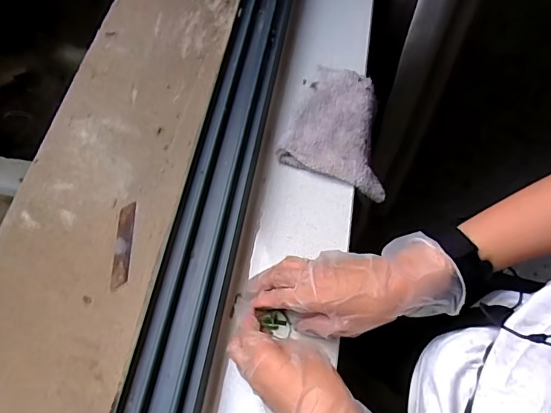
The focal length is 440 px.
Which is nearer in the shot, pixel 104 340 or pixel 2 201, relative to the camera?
pixel 104 340

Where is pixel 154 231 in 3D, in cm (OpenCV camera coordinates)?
(-14.0, 2.9, 51.2)

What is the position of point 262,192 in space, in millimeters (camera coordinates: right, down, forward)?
(-15, -17, 516)

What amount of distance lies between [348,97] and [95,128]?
331 millimetres

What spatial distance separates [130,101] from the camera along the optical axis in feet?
1.954

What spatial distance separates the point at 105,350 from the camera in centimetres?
44.7

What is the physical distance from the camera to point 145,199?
0.535 m

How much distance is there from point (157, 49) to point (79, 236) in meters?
0.301

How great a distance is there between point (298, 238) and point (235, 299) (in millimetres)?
95

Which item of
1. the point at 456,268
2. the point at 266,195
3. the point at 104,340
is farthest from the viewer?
the point at 266,195

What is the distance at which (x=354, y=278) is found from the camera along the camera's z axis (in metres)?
0.384

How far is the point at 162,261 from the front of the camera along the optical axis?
483mm

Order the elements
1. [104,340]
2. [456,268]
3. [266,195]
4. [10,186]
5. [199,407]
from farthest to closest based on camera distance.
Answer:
1. [10,186]
2. [266,195]
3. [104,340]
4. [199,407]
5. [456,268]

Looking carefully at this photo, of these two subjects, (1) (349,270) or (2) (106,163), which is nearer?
(1) (349,270)

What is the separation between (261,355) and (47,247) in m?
0.303

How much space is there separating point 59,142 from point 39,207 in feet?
0.339

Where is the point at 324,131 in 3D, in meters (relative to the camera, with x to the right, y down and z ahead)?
(0.058, -0.091, 0.528)

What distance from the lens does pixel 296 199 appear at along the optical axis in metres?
0.498

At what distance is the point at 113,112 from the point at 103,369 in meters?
0.328

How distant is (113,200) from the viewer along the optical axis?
0.532m

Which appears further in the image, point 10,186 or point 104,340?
point 10,186

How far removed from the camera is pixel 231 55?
617mm

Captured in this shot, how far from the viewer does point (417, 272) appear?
0.369m
